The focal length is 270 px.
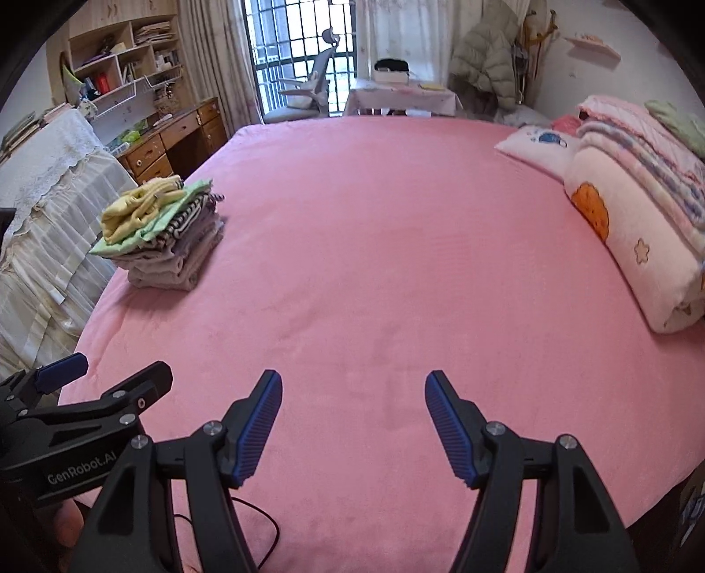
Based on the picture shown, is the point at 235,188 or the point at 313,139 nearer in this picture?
the point at 235,188

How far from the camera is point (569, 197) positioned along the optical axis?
70.2 cm

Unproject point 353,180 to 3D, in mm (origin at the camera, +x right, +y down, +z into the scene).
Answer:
(-2, -372, 756)

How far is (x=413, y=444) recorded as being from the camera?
1.156ft

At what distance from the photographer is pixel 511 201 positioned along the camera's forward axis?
69.3 centimetres

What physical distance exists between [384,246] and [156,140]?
5.493 ft

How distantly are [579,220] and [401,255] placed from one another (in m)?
0.694

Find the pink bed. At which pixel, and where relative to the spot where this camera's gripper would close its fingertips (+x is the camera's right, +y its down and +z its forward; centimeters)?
(375, 265), offset (4.4, -11.8, 42.7)

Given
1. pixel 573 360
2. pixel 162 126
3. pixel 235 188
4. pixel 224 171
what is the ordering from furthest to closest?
1. pixel 162 126
2. pixel 224 171
3. pixel 235 188
4. pixel 573 360

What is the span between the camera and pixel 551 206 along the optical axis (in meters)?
0.683

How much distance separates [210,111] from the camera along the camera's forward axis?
61.77 inches

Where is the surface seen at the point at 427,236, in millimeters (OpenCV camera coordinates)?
(172, -158, 603)

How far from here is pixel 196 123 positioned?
4.786 ft

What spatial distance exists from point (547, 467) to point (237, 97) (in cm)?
261.5

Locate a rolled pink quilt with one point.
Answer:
[638,229]

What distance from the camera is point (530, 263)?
0.549m

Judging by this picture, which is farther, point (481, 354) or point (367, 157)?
point (367, 157)

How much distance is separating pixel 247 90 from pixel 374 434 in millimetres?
2525

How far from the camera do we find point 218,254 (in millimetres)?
603
